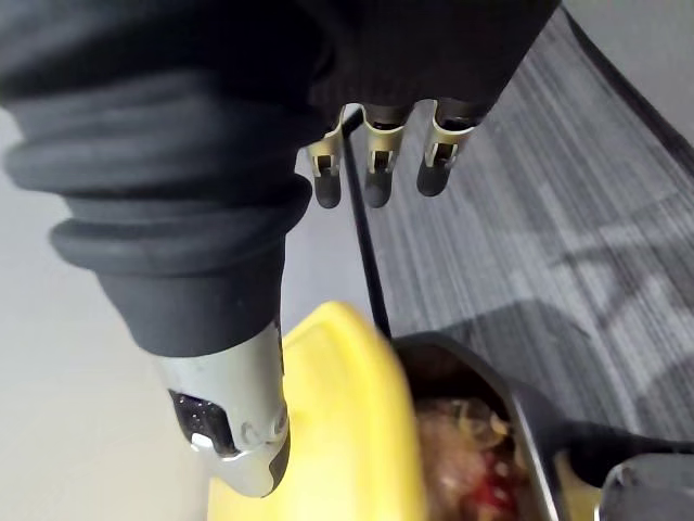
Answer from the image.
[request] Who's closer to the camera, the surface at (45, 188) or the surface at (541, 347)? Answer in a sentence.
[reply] The surface at (45, 188) sits closer.
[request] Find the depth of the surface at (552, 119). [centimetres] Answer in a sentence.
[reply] Its depth is about 61.8 centimetres.
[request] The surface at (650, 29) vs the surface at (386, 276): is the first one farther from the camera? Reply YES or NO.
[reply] NO
